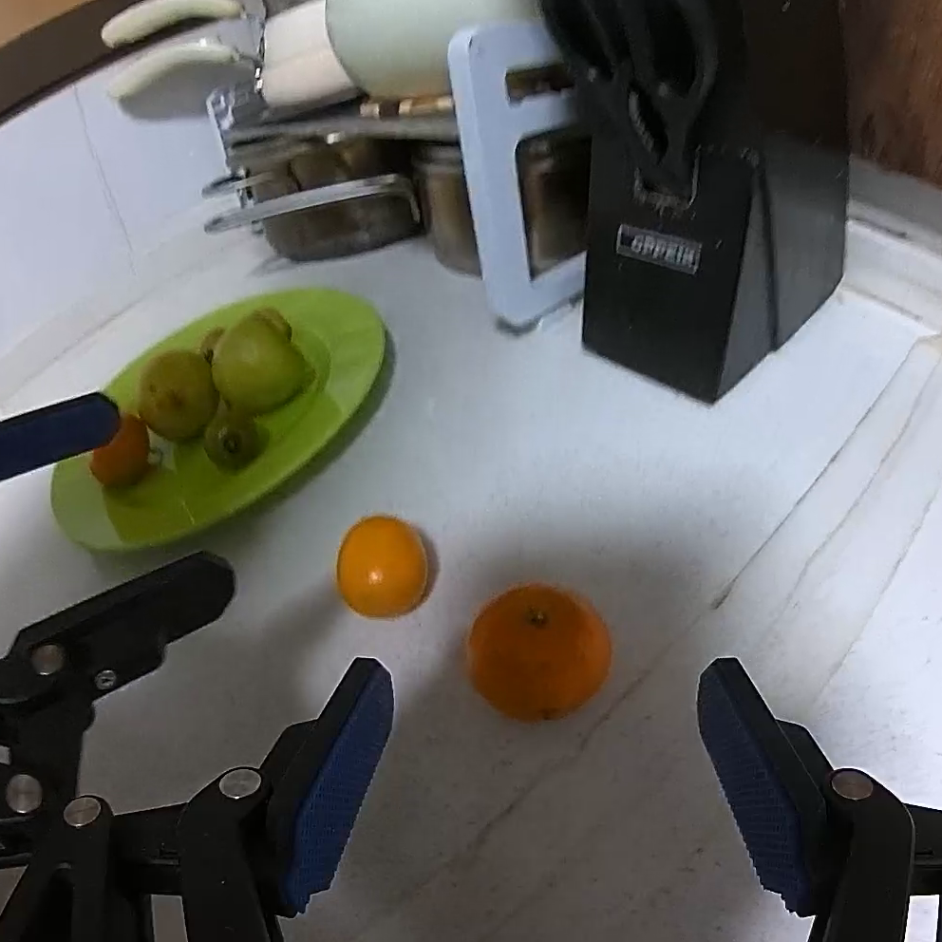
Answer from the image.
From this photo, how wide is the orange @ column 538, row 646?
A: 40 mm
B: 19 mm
A
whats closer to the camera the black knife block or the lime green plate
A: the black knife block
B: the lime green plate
A
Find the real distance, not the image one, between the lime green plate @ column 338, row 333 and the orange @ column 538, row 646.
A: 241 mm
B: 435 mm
A
